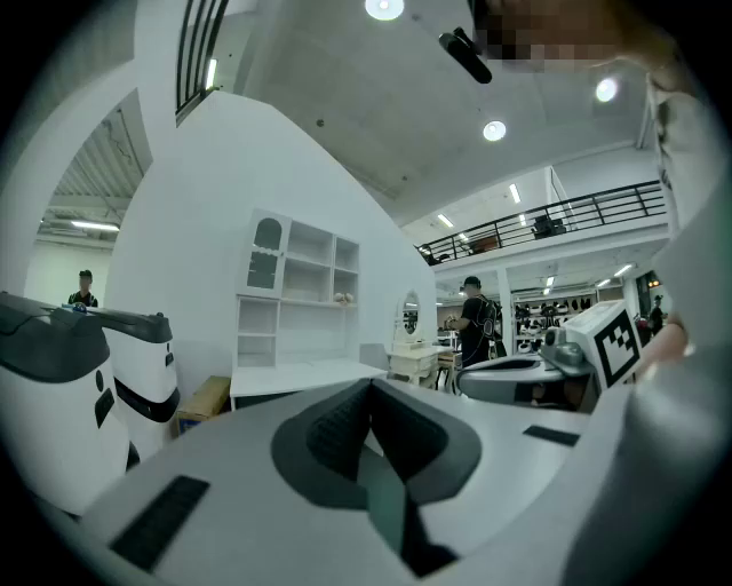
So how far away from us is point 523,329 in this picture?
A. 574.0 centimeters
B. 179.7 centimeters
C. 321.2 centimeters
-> C
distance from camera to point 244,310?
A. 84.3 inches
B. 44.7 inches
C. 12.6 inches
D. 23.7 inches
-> B
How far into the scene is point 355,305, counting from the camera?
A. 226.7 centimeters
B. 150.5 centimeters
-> B
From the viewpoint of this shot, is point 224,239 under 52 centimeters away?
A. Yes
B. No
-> B
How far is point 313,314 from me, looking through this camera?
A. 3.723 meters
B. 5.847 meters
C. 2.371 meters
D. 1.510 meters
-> D
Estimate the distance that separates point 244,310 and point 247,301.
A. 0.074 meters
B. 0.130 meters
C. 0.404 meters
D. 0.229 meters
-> A
